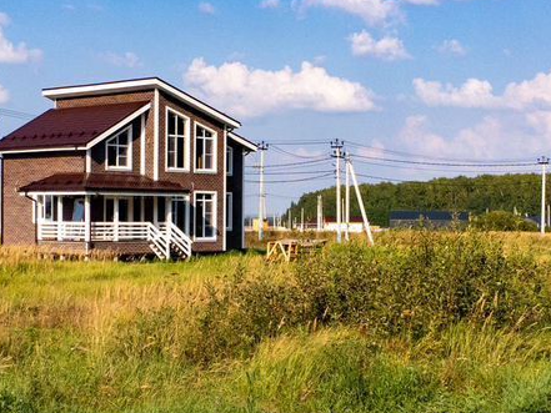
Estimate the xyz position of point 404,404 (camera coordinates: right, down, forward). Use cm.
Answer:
(123, 191, 829)

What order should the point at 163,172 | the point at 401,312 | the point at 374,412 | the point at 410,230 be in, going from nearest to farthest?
the point at 374,412 < the point at 401,312 < the point at 410,230 < the point at 163,172

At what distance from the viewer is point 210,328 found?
10627 millimetres

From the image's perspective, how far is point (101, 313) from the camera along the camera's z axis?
1270cm

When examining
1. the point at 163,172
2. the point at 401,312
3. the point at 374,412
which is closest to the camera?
the point at 374,412

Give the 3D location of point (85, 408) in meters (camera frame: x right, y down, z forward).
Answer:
(-1.74, 1.85, 7.81)

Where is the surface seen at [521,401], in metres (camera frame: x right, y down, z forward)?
(2.27, 1.80, 7.99)

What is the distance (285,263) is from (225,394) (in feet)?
18.3

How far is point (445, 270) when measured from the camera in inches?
461

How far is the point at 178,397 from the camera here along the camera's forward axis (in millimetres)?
8141

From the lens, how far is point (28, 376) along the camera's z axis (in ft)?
29.3

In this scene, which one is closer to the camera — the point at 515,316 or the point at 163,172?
the point at 515,316

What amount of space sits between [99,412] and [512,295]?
6263mm

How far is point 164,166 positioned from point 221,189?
3494 mm

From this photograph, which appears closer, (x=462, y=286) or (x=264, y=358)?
(x=264, y=358)

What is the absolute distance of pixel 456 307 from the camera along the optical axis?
37.4ft

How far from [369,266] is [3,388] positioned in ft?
17.7

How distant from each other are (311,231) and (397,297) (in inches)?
2100

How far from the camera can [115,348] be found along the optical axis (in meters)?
10.5

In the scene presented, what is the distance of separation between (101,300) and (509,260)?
7.00 meters

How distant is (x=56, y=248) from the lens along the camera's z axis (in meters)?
31.9

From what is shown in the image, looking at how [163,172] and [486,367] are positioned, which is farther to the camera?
[163,172]

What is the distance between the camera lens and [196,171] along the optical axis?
124ft
